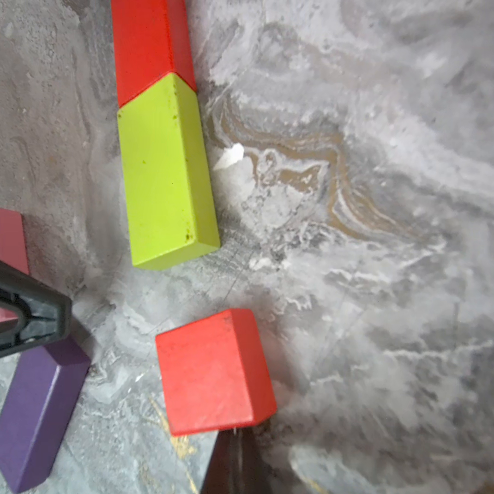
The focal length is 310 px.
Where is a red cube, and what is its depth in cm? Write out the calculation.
Pixel: (214, 373)
Edge pixels: (162, 381), (266, 363)
Size in pixels = sqrt((266 - 162)^2 + (381 - 363)^2) = 106 px
Real size ≈ 3.2 cm
Depth = focal length * real size / size in pixels = 310 * 3.2 / 106 = 9.4 cm
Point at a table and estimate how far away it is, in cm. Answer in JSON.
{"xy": [435, 234], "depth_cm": 7.9}
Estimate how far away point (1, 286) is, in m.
0.103
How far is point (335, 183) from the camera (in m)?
0.092
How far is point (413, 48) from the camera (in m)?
0.085
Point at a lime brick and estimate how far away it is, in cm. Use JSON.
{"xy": [169, 176], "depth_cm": 10.5}
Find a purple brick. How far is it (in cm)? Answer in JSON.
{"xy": [37, 411], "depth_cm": 12.9}
